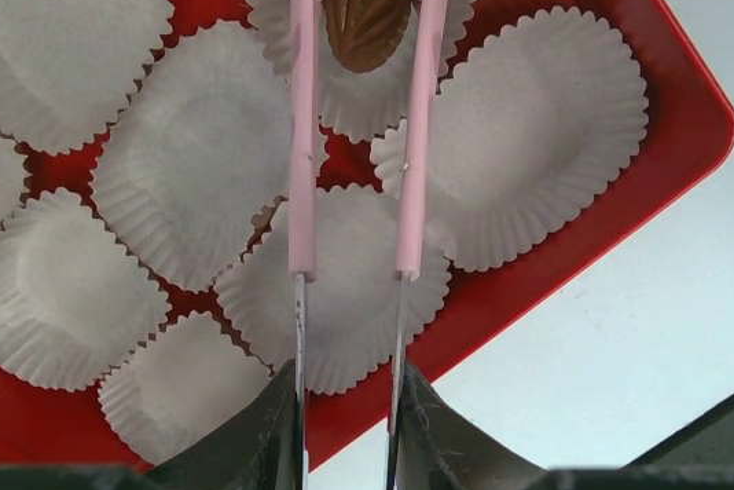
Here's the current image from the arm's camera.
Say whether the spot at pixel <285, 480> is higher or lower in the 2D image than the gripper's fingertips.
In the 2D image, the spot at pixel <285, 480> appears lower than the gripper's fingertips.
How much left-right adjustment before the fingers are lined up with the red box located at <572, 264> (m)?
Estimate: 0.064 metres right.
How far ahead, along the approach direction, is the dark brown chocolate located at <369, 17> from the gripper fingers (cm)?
The dark brown chocolate located at <369, 17> is 6.6 centimetres ahead.
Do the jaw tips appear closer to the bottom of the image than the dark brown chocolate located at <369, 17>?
Yes.
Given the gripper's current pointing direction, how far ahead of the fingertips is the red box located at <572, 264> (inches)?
About 1.0 inches.
